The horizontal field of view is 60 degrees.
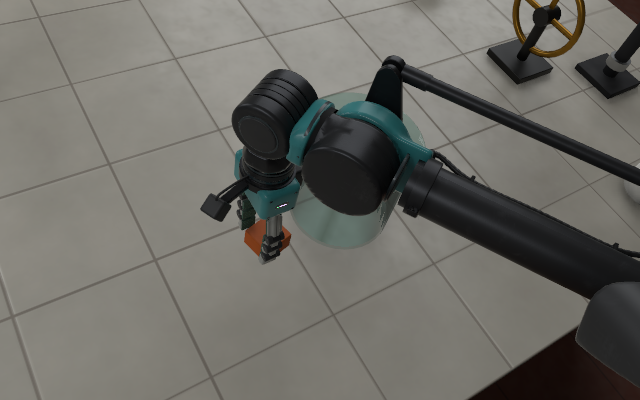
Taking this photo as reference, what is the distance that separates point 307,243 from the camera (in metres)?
0.986

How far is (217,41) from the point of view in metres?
1.248

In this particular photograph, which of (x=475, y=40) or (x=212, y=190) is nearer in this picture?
(x=212, y=190)

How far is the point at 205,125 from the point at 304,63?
11.63 inches

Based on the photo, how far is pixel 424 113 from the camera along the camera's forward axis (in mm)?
1229

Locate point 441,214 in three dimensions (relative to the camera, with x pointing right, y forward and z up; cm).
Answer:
(11.9, 54.2, -1.4)

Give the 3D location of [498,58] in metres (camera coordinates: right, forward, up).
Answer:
(0.440, 1.361, 0.349)

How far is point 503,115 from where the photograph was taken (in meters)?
0.540

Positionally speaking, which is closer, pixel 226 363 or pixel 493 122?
pixel 226 363

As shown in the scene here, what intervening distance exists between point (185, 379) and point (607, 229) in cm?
86.9

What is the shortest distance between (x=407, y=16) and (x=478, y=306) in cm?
80.3

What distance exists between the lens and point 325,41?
1.312 metres

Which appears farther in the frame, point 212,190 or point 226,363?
point 212,190

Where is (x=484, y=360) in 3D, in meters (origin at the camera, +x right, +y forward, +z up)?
(0.273, 0.916, -0.267)

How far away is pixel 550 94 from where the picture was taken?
1.342 metres

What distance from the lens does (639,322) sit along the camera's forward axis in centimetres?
33.8

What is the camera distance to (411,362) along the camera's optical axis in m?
0.893

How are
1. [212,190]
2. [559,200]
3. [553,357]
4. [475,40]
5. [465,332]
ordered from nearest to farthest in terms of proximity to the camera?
1. [465,332]
2. [212,190]
3. [559,200]
4. [475,40]
5. [553,357]

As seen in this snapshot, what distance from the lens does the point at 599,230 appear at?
3.677 ft

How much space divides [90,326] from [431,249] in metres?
0.595

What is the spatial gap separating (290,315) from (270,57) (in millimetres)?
620

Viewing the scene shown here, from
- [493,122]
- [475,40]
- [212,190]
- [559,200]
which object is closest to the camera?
[212,190]

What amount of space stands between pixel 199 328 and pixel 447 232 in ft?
1.613
